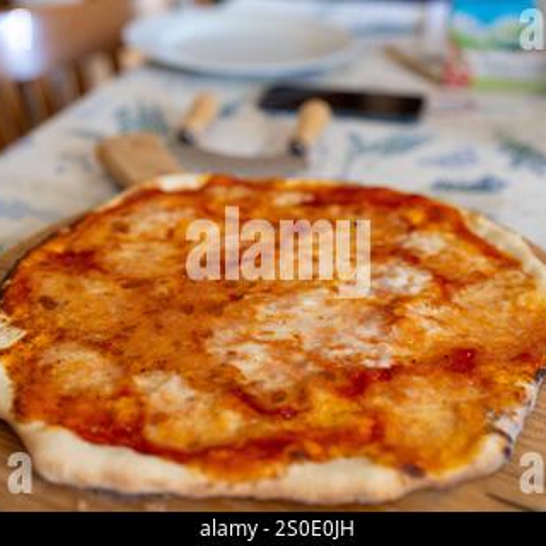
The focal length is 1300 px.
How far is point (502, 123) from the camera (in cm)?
118.2
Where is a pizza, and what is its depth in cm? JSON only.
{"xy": [270, 350], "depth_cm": 76.3}
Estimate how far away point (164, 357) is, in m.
0.76
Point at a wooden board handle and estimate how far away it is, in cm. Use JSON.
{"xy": [135, 159], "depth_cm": 102.4}
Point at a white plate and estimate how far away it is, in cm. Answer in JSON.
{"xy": [239, 43], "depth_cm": 134.3}
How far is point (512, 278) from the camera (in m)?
0.83
